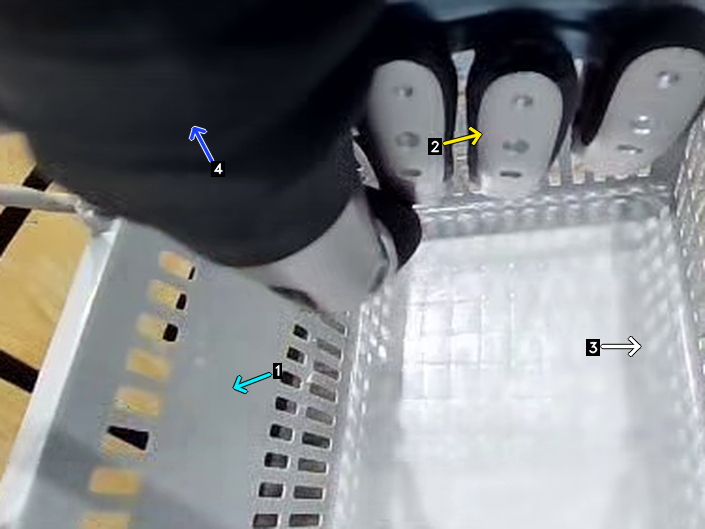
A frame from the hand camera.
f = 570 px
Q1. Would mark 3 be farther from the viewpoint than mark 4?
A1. Yes.

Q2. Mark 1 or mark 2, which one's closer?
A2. mark 2

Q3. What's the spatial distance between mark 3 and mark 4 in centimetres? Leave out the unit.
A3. 32.9

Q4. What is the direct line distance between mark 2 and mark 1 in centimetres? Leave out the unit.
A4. 22.0

